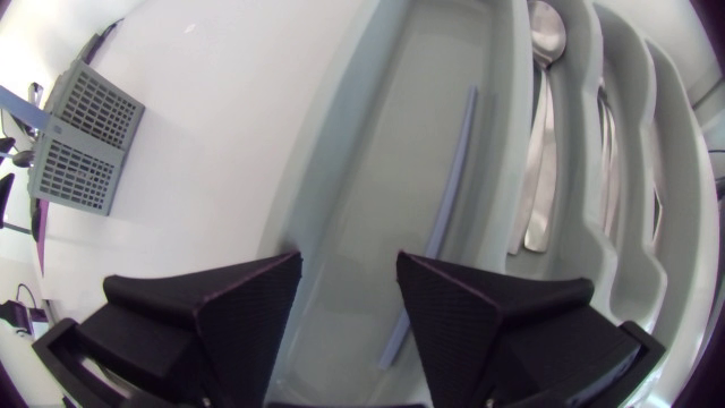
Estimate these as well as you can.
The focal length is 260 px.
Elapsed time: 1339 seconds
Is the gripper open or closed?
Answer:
It is open.
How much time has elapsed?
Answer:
The elapsed time is 1339 seconds.
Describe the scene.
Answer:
A gripper with two black fingers is above a pale grey organizer with several compartments on a white surface. A thin blue-grey stick-like item lies in the wide compartment, and metal utensils sit in the narrower ones. A grey basket with grid-like sides stands off to the left.
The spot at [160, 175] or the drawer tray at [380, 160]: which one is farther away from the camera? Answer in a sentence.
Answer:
For the spot at [160, 175] versus the drawer tray at [380, 160], the deeper object is the spot at [160, 175].
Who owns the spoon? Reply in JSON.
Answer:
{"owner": null, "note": "can't tell from the photo"}
